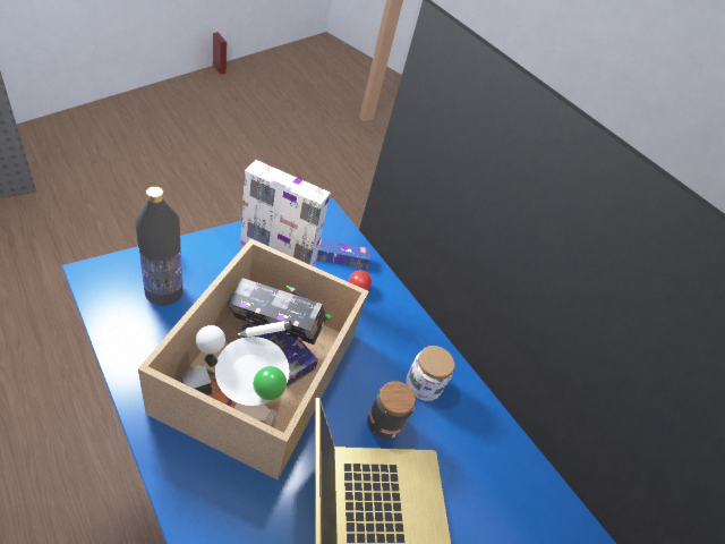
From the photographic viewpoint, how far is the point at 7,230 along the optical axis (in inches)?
96.47

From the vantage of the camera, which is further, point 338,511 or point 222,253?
point 222,253

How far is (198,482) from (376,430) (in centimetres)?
36.6

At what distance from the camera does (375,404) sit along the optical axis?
43.15 inches

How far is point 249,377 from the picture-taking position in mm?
1088

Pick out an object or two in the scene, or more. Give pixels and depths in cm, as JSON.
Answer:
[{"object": "marker", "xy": [266, 329], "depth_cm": 109.5}, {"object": "jar", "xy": [391, 410], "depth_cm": 105.8}, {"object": "plate", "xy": [245, 366], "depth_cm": 109.9}, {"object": "bottle", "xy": [160, 249], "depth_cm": 111.9}]

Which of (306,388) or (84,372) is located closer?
(306,388)

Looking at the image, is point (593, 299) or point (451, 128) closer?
point (593, 299)

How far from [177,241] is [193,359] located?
26.0 cm

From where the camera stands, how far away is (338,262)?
1.46m

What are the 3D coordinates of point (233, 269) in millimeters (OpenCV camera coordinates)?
(-283, -6, 1164)

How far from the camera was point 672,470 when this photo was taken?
1114mm

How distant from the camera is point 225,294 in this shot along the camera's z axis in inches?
46.58

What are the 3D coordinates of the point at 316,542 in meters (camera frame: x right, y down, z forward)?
(-0.068, 0.400, 0.781)

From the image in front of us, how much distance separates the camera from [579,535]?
42.75 inches

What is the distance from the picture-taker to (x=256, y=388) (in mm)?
1025

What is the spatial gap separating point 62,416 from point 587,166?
1.93 metres

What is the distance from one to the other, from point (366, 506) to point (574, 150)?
828 mm
